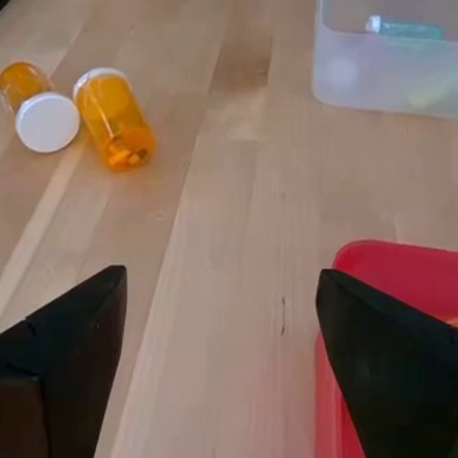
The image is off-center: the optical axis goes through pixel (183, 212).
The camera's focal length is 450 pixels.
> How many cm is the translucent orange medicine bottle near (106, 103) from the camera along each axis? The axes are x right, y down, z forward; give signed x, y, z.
(-5.4, -7.6, 31.7)
